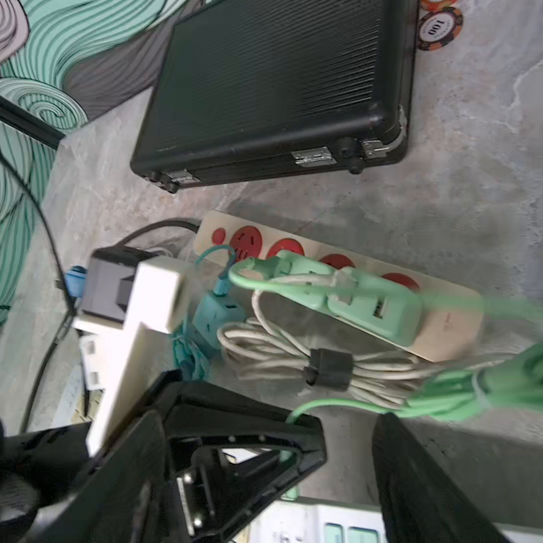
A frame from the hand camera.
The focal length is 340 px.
How far laterally do the gripper fingers have to travel to be aligned with the power strip near <450, 331>? No need to be exact. Write numbers in words.
Right: eleven centimetres
You're trying to reach the green adapter near <373, 308>. Move left or right?
Right
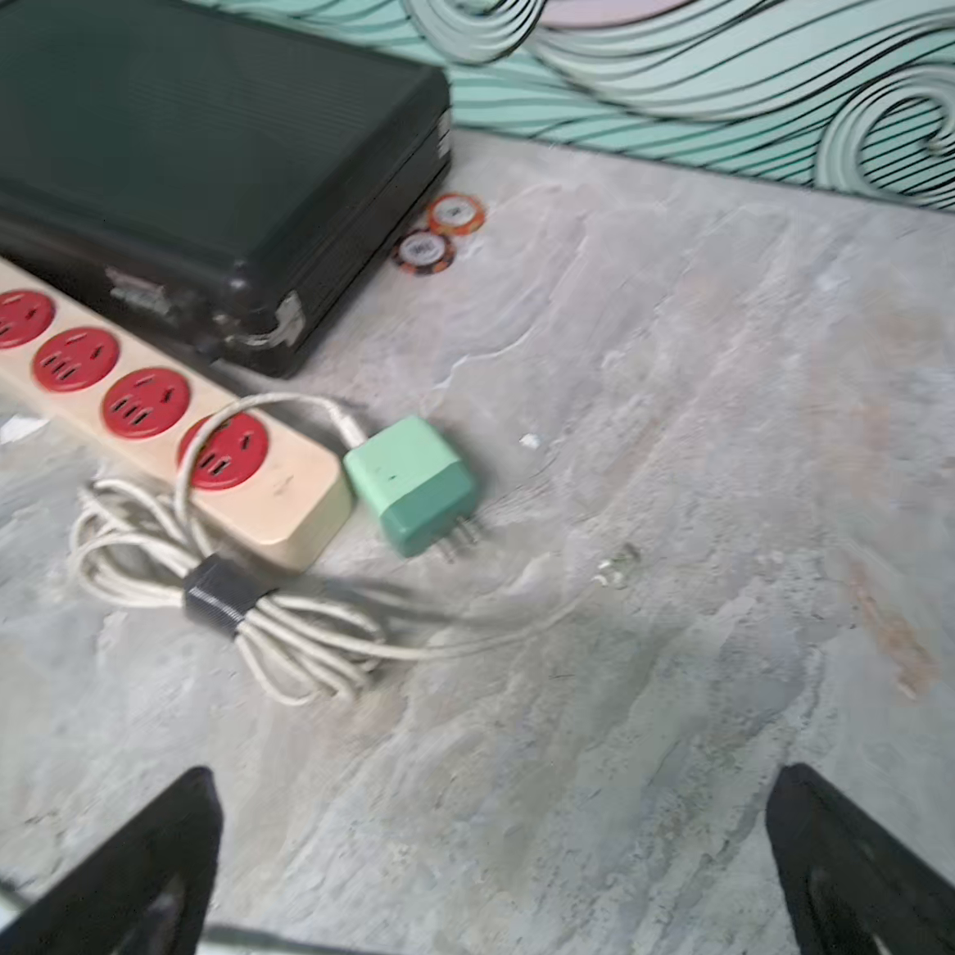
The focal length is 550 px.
How far laterally do the gripper fingers have to travel to be aligned with the pale green charger? No need to be exact. Write numbers in words.
Left: three centimetres
You're trying to reach the beige power strip. Move left or right?
Left
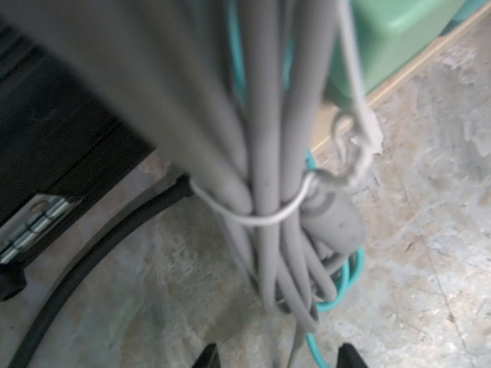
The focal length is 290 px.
How far laterally do the gripper fingers have to travel to be aligned with the green chargers near <406, 18>? No need to be exact. Write numbers in words.
Right: three centimetres
